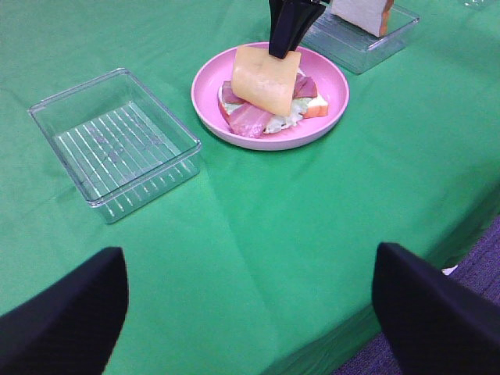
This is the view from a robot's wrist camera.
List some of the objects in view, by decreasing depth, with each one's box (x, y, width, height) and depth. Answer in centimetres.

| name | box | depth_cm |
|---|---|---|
| clear plastic basket | [302, 5, 118, 69] | 57.0 |
| pink plate | [191, 47, 158, 104] | 54.1 |
| pink ham slice | [293, 73, 24, 25] | 51.4 |
| pink ham slice | [222, 81, 23, 23] | 51.1 |
| clear plastic basket | [29, 68, 172, 155] | 49.4 |
| pink ham slice | [228, 102, 45, 36] | 48.5 |

